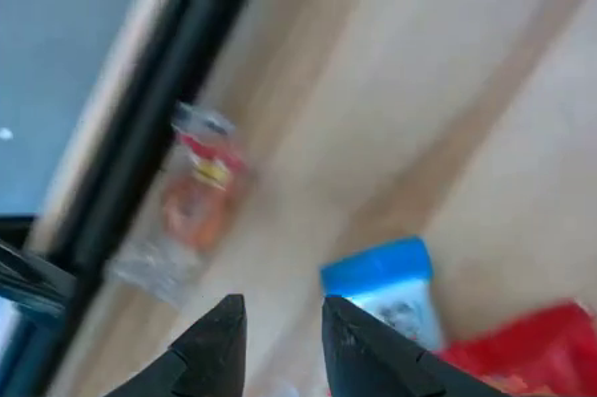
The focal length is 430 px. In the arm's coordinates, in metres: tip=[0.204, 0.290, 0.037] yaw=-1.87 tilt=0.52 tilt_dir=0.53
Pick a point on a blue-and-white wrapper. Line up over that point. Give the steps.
Blue-and-white wrapper: at (386, 286)
Going straight down, the gripper lands at: (329, 295)
Offset right in the image: about 0.019 m
Offset up in the image: about 0.005 m
Image right, in the arm's axes = (cos(yaw), sin(yaw)) = (cos(-1.87), sin(-1.87)) = (-0.295, -0.956)
Image up, in the arm's axes = (-sin(yaw), cos(yaw)) = (0.956, -0.295)
Move = offset right * image right + offset up * image up = 0.019 * (-0.295, -0.956) + 0.005 * (0.956, -0.295) = (-0.001, -0.020) m
New position = tip + move = (0.204, 0.290) + (-0.001, -0.020) = (0.203, 0.270) m
Distance to move = sqrt((-0.001)^2 + (-0.020)^2) = 0.02002 m
Lined up before moving (within 0.02 m)? 0.02002 >= 0.02, so no
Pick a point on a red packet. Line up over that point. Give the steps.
Red packet: at (532, 352)
Going straight down, the gripper lands at: (329, 295)
Offset right in the image: about 0.060 m
Offset up in the image: about -0.013 m
Image right, in the arm's axes = (cos(yaw), sin(yaw)) = (cos(-1.87), sin(-1.87)) = (-0.295, -0.956)
Image up, in the arm's axes = (-sin(yaw), cos(yaw)) = (0.956, -0.295)
Move = offset right * image right + offset up * image up = 0.060 * (-0.295, -0.956) + (-0.013) * (0.956, -0.295) = (-0.030, -0.054) m
New position = tip + move = (0.204, 0.290) + (-0.030, -0.054) = (0.174, 0.236) m
Distance to move = sqrt((-0.030)^2 + (-0.054)^2) = 0.062 m
Lined up before moving (within 0.02 m)? 0.062 >= 0.02, so no
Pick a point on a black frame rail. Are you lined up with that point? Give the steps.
Black frame rail: at (126, 146)
Going straight down, the gripper lands at: (329, 295)
Offset right in the image: about -0.071 m
Offset up in the image: about 0.054 m
Image right, in the arm's axes = (cos(yaw), sin(yaw)) = (cos(-1.87), sin(-1.87)) = (-0.295, -0.956)
Image up, in the arm's axes = (-sin(yaw), cos(yaw)) = (0.956, -0.295)
Move = offset right * image right + offset up * image up = -0.071 * (-0.295, -0.956) + 0.054 * (0.956, -0.295) = (0.073, 0.052) m
New position = tip + move = (0.204, 0.290) + (0.073, 0.052) = (0.277, 0.342) m
Distance to move = sqrt(0.073^2 + 0.052^2) = 0.090 m
Lined up (within 0.02 m)? 0.090 >= 0.02, so no
